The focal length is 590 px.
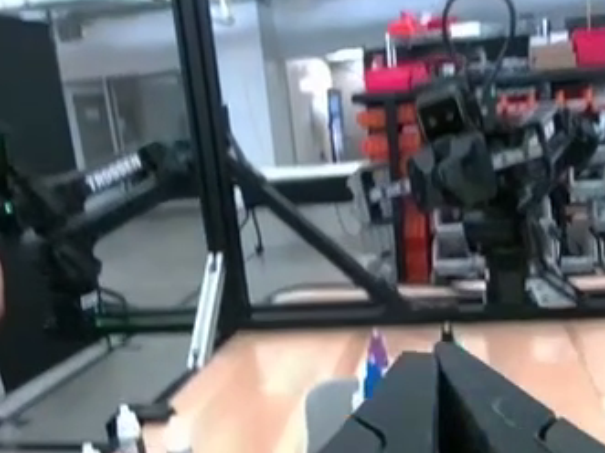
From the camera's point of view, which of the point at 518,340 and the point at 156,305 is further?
the point at 156,305

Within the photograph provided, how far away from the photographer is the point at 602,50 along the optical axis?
6.495ft

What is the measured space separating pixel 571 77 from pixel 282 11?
293.6 centimetres

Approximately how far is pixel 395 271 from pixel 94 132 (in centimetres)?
307.2

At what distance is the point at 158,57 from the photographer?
477.8cm

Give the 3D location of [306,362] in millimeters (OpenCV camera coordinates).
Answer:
(6, 153, 662)

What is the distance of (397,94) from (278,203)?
187.9 centimetres

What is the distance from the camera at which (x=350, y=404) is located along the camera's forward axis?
0.410m

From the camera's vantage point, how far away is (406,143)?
251.8 cm

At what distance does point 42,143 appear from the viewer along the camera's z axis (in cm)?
300.7

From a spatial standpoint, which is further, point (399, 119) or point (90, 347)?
point (90, 347)

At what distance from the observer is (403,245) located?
2.611m

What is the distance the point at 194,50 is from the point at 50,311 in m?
0.410

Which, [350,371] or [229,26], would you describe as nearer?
[350,371]

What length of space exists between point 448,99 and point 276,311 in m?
0.379

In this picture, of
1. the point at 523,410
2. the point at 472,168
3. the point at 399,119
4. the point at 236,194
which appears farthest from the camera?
the point at 399,119

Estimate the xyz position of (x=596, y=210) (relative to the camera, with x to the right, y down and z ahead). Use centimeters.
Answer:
(108.6, -6.0, 207.2)

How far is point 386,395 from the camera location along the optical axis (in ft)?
0.260

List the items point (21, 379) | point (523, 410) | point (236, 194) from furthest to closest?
point (21, 379), point (236, 194), point (523, 410)

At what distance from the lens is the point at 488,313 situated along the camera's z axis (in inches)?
27.77

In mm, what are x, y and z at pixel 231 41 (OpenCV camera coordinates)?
(-509, -1377, 4600)

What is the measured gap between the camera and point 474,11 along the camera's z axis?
3.902 metres

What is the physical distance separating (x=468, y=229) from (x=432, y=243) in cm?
173.5
